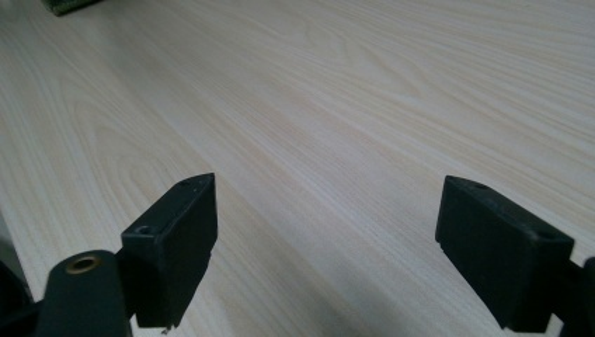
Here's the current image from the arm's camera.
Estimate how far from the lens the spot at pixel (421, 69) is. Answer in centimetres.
21.9 centimeters
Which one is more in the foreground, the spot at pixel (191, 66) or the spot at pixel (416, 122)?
the spot at pixel (416, 122)
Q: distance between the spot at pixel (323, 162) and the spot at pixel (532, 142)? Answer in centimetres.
12.1 centimeters
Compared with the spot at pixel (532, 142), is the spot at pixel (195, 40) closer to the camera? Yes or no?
no
